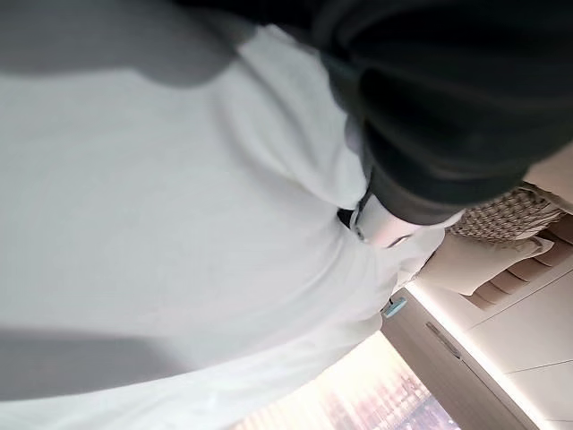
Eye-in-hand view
- What's the extra depth of the spot at x=524, y=296 beyond the spot at x=530, y=153?
- 126.0 centimetres
- what is distance of the spot at x=557, y=242 to the camera
- 109.1 centimetres
- Find the depth of the spot at x=544, y=57.
- 9.4 centimetres
